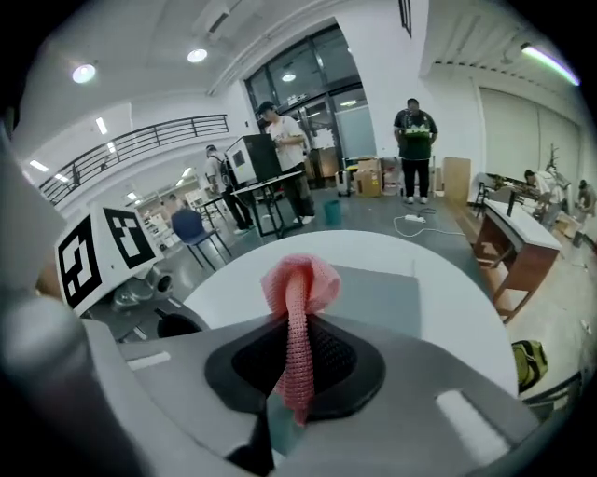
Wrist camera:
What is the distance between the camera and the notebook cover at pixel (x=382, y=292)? ~160 mm.
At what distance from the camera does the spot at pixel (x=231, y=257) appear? ~1864 mm.
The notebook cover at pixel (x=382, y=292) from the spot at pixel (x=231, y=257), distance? ~2007 mm.
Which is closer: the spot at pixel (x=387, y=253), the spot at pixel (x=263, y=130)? The spot at pixel (x=387, y=253).
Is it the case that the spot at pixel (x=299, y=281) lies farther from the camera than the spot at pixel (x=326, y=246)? No.
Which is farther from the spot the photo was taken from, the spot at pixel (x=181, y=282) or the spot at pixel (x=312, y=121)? The spot at pixel (x=312, y=121).
